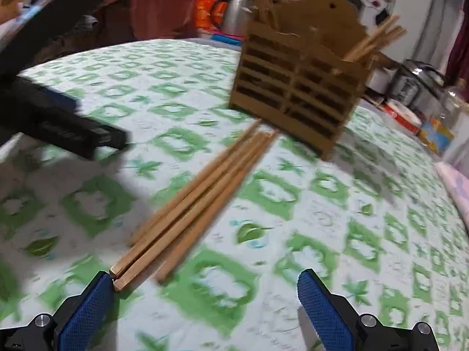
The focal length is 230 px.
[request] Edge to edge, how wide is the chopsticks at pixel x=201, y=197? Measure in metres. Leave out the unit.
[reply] 0.033
